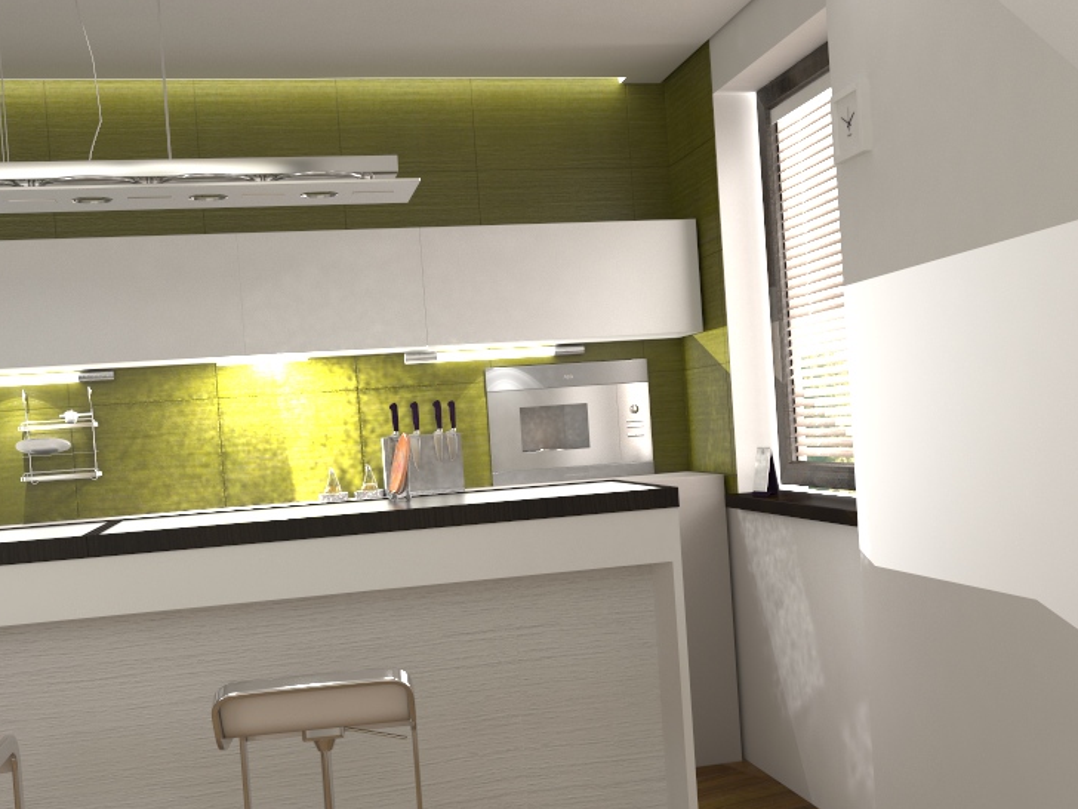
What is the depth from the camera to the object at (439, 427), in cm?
497.9
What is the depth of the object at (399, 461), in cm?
378.6
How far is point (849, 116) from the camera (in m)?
3.430
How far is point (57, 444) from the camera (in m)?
4.689
